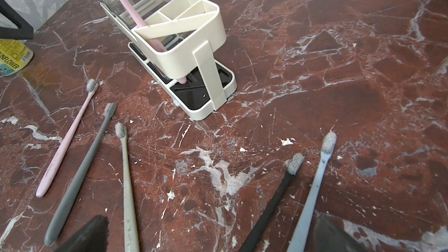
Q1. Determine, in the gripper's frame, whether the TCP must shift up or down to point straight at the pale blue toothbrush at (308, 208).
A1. In the gripper frame, the vertical direction toward the pale blue toothbrush at (308, 208) is down.

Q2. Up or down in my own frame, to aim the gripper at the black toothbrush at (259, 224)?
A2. To aim directly at the black toothbrush at (259, 224), the end effector must shift, in its own frame, down.

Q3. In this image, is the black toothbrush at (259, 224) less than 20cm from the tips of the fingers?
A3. Yes

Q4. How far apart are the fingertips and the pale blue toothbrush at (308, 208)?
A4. The gap between the jaw tips and the pale blue toothbrush at (308, 208) is about 13.8cm.

